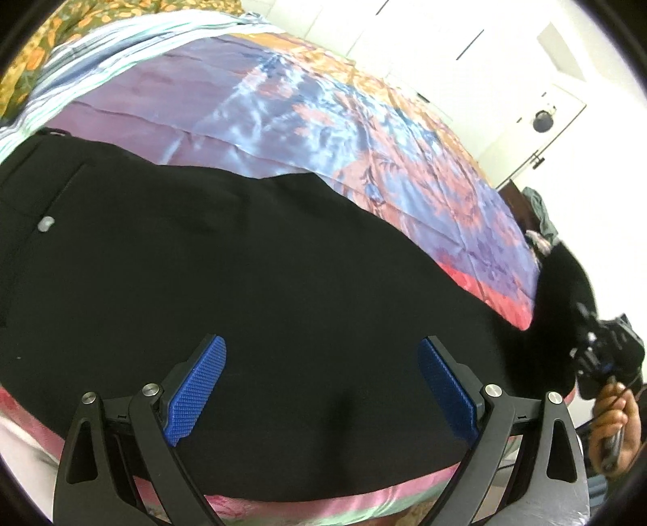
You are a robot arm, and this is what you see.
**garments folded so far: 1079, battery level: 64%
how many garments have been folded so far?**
1079 garments have been folded so far.

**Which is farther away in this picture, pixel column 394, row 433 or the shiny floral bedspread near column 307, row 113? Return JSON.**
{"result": "shiny floral bedspread near column 307, row 113"}

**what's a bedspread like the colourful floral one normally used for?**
it's normally used to cover a bed.

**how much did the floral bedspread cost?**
i can't tell its price from a photo.

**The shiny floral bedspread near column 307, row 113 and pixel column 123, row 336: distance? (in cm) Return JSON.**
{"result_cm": 39.1}

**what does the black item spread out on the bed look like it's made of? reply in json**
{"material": "fabric"}

